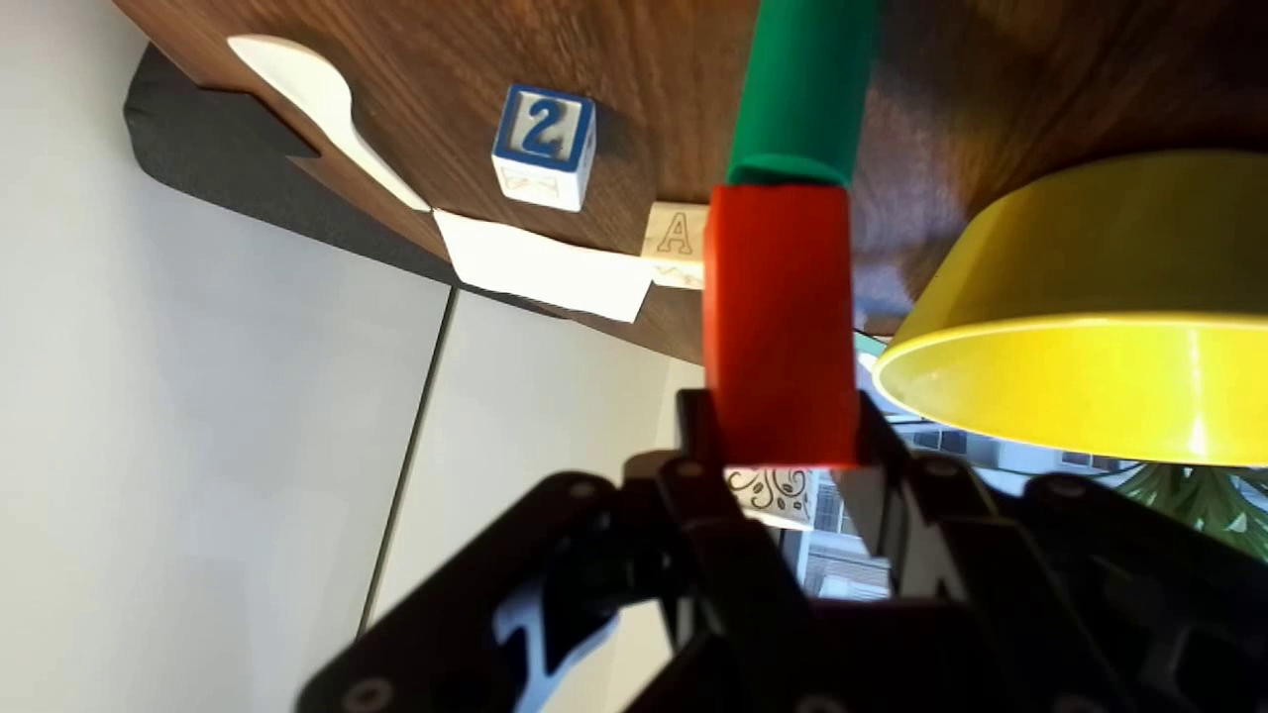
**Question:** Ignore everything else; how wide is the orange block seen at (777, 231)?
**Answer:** The orange block seen at (777, 231): about 3.1cm.

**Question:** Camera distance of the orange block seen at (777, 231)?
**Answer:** The orange block seen at (777, 231) sits about 15.5cm away.

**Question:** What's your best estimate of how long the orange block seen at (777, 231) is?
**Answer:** It's 5.9cm long.

